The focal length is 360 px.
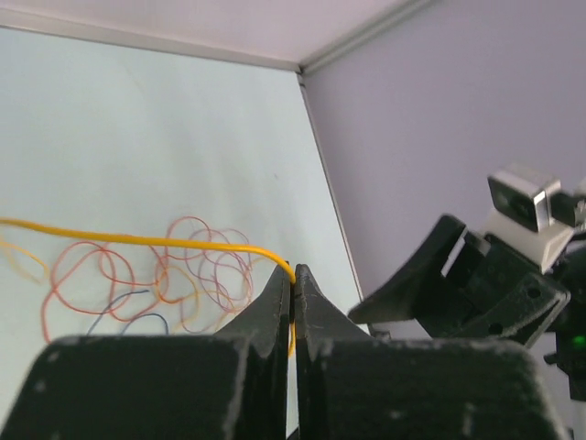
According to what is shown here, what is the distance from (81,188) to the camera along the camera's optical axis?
46.0 cm

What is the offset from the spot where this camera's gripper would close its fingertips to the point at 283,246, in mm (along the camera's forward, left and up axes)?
(573, 24, -29)

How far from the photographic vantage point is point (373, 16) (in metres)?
0.771

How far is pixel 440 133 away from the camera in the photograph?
773 mm

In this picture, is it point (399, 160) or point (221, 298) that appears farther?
point (399, 160)

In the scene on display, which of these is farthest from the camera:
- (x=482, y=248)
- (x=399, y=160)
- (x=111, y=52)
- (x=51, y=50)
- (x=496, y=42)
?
(x=399, y=160)

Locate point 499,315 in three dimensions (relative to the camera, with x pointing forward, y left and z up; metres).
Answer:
(0.238, -0.137, -0.062)

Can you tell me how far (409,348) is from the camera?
3.4cm

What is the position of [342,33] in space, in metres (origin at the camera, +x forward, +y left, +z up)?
(0.813, -0.107, 0.433)

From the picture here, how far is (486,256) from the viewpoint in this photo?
273 millimetres

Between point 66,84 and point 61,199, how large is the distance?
156 mm

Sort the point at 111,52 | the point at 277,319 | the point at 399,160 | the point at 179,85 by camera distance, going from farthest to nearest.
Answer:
the point at 399,160 > the point at 179,85 > the point at 111,52 > the point at 277,319

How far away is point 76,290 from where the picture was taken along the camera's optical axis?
43.6 cm

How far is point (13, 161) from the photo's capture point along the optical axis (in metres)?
0.411

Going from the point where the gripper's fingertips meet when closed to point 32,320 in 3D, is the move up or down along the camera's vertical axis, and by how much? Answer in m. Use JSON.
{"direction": "down", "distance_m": 0.092}

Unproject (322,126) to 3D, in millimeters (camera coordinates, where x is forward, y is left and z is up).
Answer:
(945, -70, 256)

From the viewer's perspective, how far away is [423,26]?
29.21 inches

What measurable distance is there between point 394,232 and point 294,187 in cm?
28.9

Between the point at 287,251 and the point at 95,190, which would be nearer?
the point at 95,190

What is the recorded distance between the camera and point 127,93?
0.530 meters

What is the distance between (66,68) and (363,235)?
70.3cm

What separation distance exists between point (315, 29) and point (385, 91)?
0.680 feet

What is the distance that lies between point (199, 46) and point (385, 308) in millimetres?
593

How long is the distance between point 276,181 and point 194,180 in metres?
0.197

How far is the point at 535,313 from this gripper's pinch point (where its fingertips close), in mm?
179

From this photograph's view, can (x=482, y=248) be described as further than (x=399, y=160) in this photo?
No

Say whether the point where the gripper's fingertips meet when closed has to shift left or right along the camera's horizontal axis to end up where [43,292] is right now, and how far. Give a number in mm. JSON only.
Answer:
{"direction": "left", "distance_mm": 291}
